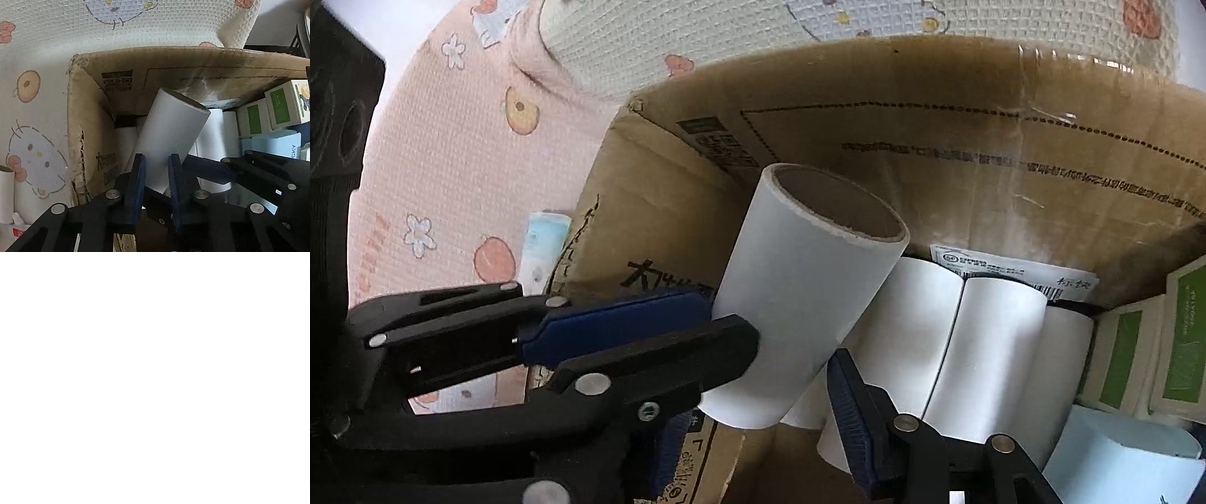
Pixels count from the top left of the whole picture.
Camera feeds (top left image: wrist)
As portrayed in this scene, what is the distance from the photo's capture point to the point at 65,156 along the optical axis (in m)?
0.26

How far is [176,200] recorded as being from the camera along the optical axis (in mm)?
82

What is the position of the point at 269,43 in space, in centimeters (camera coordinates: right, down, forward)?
(54.4, -38.1, 67.4)

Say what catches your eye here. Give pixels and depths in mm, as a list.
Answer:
- cardboard box [192,63]: 115 mm
- patterned bed sheet [14,117]: 251 mm

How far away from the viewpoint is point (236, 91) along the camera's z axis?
17.8 centimetres

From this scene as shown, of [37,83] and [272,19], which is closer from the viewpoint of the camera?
[37,83]

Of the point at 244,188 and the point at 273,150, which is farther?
the point at 244,188

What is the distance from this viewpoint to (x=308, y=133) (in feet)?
0.55

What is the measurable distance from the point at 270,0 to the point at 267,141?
1.766ft

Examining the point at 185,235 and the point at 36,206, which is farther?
the point at 36,206

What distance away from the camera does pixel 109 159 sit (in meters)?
0.15

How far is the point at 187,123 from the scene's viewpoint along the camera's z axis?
118mm

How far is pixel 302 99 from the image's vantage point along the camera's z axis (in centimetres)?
14.5

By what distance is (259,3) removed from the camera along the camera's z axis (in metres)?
0.21

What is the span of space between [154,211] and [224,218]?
5.5 cm

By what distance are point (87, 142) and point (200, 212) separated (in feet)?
0.23

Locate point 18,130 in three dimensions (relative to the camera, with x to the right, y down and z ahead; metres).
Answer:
(-0.237, 0.013, 0.251)

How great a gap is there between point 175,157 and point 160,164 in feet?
0.04
